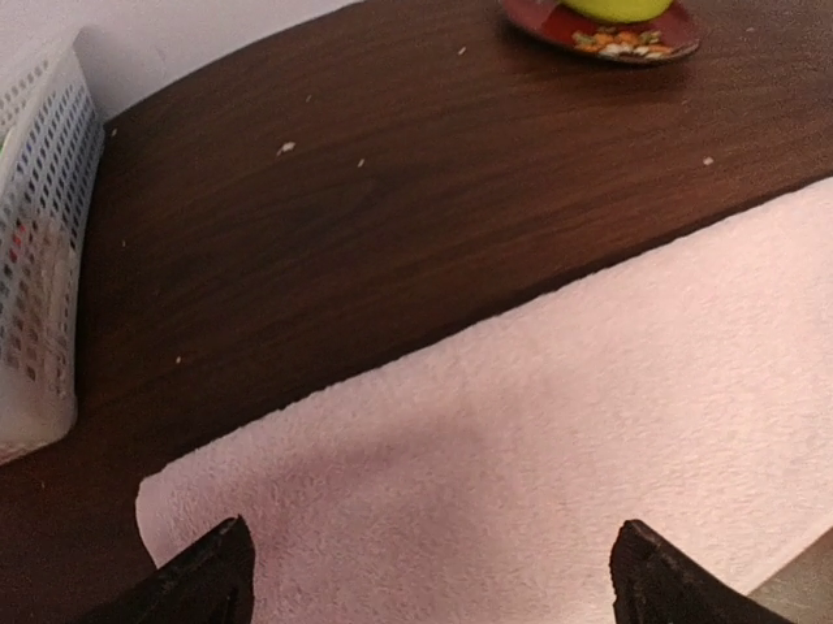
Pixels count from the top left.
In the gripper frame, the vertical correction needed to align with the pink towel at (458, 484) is 31 mm down.
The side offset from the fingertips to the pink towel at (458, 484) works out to 10 mm to the right.
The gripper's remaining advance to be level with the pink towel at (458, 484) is 54 mm.
